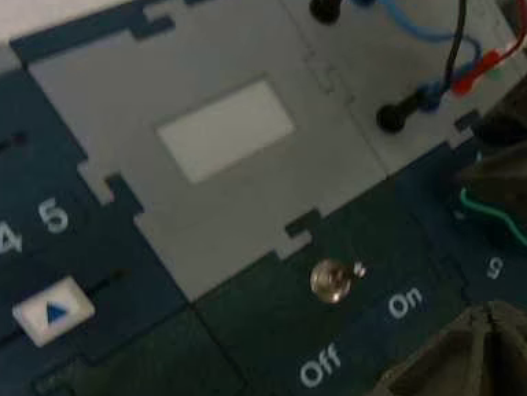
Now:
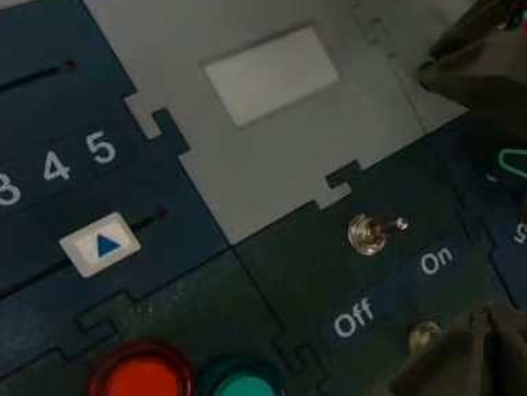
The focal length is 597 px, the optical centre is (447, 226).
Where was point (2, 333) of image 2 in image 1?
out of view
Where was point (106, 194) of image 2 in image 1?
[59, 261]
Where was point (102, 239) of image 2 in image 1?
[50, 307]
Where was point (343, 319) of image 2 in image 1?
[309, 368]
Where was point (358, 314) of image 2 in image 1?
[325, 361]
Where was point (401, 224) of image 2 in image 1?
[359, 270]
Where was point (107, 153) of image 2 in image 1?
[60, 221]
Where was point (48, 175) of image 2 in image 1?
[1, 247]
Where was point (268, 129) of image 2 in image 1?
[223, 185]
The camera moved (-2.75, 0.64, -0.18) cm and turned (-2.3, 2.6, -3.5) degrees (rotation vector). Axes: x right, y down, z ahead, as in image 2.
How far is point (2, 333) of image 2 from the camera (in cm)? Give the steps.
Same point in image 1: out of view, so can't triangulate
Depth by eye ~ 17.8 cm
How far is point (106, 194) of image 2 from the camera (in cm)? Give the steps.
Same point in image 1: (59, 261)
Lens distortion: small
Without the rotation = (59, 261) rotated by (2.3, -2.6, 3.5) degrees = (19, 212)
Disparity in x = 19 - 106 = -87 px
Pixels from centre = 19 - 447 = -428 px
Depth = (focal length * move right - pixels from centre * move ahead) / disparity = (597 * (-2.75) - (-428) * (-0.18)) / (-87) = (-1641.75 - 77.04) / (-87) = -1718.79 / (-87) = 19.8 cm
